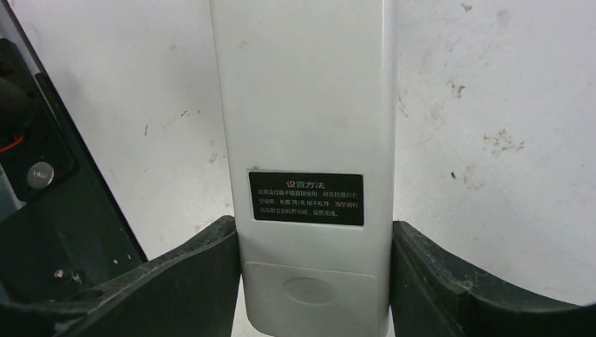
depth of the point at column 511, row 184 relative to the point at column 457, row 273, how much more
approx. 25.5 cm
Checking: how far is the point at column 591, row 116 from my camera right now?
approx. 34.3 cm
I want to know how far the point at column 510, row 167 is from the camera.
approx. 34.4 cm
